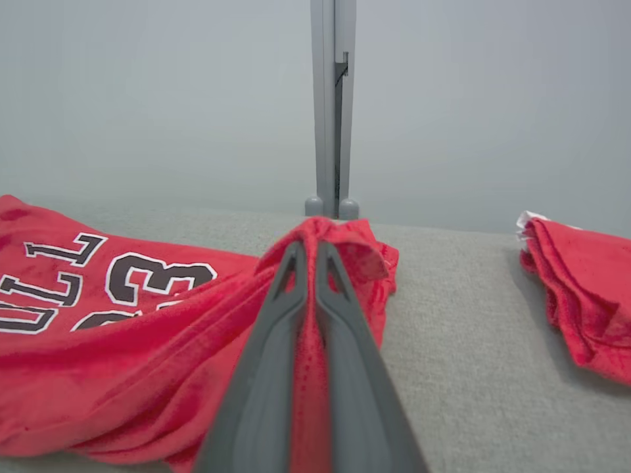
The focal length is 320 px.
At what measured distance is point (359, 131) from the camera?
57.3 cm

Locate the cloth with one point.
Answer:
(316, 231)

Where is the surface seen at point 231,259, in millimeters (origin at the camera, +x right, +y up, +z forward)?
(-70, -19, 266)

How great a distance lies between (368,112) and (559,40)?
0.286 meters

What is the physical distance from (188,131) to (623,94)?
0.737 metres

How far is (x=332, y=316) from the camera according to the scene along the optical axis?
75 mm

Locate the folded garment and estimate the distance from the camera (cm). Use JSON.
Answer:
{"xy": [625, 295], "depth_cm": 18.7}

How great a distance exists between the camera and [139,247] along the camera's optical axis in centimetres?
25.8

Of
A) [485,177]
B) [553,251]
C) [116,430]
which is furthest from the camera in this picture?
[485,177]

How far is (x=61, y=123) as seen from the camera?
2.292 feet

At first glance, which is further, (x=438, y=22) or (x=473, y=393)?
(x=438, y=22)

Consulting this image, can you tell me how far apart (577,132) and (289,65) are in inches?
18.77

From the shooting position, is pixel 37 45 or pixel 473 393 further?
pixel 37 45

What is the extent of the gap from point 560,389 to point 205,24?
0.652 metres

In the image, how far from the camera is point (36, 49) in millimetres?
615

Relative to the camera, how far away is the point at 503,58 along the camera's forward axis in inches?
18.32

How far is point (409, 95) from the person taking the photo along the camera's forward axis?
52.3 centimetres

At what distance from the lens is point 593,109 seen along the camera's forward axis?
1.551 feet

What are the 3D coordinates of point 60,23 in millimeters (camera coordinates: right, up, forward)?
(-482, 402, 577)
